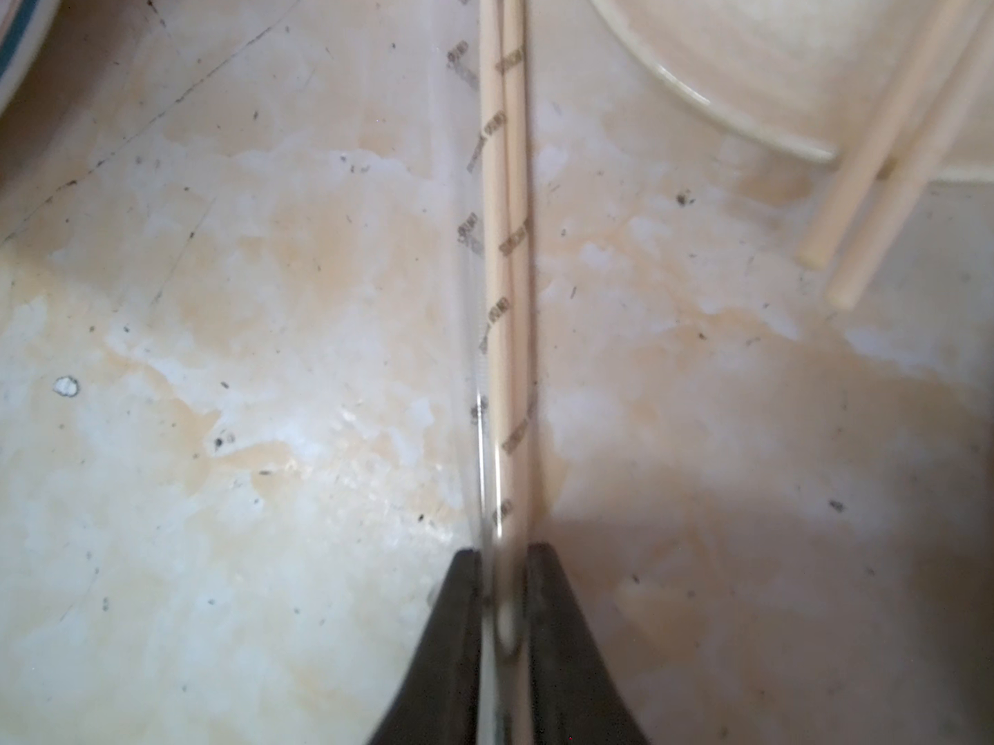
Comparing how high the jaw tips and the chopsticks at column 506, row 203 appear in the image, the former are lower.
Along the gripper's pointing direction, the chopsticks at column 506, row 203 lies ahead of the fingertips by 43 mm.
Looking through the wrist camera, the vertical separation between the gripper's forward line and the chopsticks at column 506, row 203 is 64 mm up.
